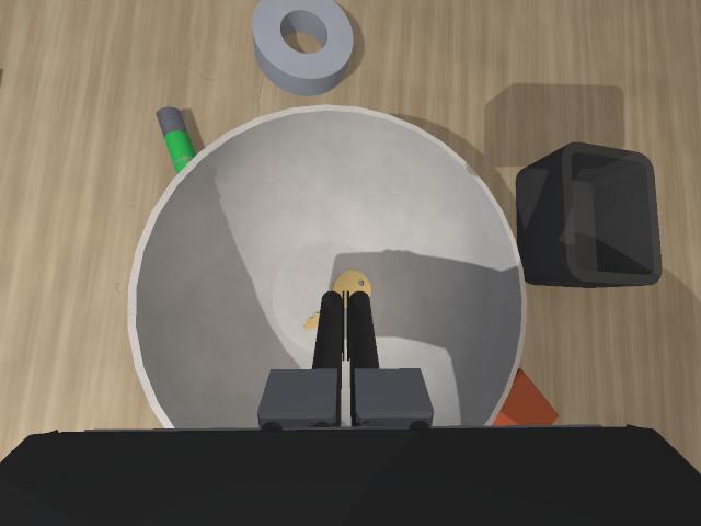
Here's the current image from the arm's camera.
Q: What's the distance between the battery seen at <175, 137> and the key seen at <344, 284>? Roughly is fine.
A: 139 millimetres
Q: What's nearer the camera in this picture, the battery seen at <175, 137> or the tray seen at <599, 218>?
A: the battery
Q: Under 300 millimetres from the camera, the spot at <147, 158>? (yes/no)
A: yes
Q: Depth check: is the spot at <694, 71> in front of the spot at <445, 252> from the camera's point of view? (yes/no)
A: no
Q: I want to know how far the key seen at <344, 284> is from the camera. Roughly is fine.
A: 219 millimetres
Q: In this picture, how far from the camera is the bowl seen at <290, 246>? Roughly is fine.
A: 216 millimetres
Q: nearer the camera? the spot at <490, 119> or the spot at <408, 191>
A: the spot at <408, 191>
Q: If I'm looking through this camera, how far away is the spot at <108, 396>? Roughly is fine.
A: 189 millimetres
